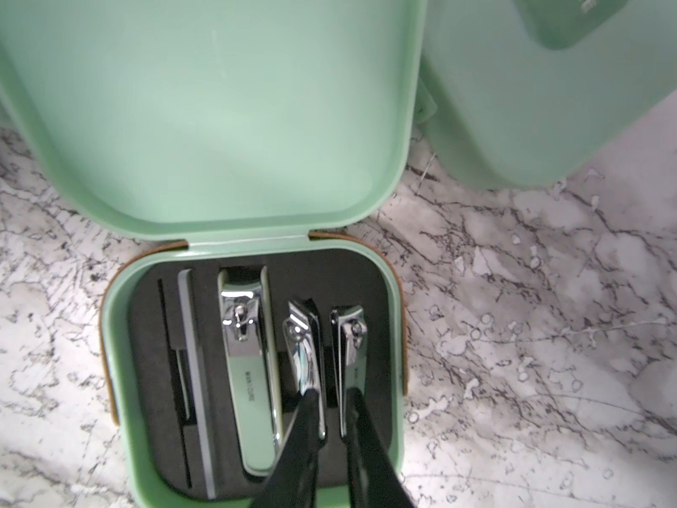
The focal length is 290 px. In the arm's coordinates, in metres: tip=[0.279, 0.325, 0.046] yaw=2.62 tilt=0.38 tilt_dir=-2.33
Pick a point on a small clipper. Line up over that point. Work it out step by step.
Small clipper: pixel (348, 320)
Where the gripper would land: (331, 375)
Error right in the picture ≈ 0.007 m
Error up in the picture ≈ 0.022 m
Picture right, in the arm's axes = (cos(yaw), sin(yaw)) = (cos(2.62), sin(2.62)) = (-0.867, 0.498)
Picture up, in the arm's axes = (-sin(yaw), cos(yaw)) = (-0.498, -0.867)
Move = error right × picture right + error up × picture up = 0.007 × (-0.867, 0.498) + 0.022 × (-0.498, -0.867) = (-0.017, -0.016) m
New position = tip + move = (0.279, 0.325) + (-0.017, -0.016) = (0.262, 0.309) m
Distance to move = √((-0.017)² + (-0.016)²) = 0.023 m
Lined up before moving (within 0.02 m)? 0.023 ≥ 0.02, so no
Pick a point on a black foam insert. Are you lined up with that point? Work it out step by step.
Black foam insert: pixel (334, 276)
Where the gripper would land: (331, 375)
Error right in the picture ≈ 0.001 m
Error up in the picture ≈ 0.039 m
Picture right, in the arm's axes = (cos(yaw), sin(yaw)) = (cos(2.62), sin(2.62)) = (-0.867, 0.498)
Picture up, in the arm's axes = (-sin(yaw), cos(yaw)) = (-0.498, -0.867)
Move = error right × picture right + error up × picture up = 0.001 × (-0.867, 0.498) + 0.039 × (-0.498, -0.867) = (-0.020, -0.033) m
New position = tip + move = (0.279, 0.325) + (-0.020, -0.033) = (0.259, 0.292) m
Distance to move = √((-0.020)² + (-0.033)²) = 0.039 m
Lined up (within 0.02 m)? 0.039 ≥ 0.02, so no
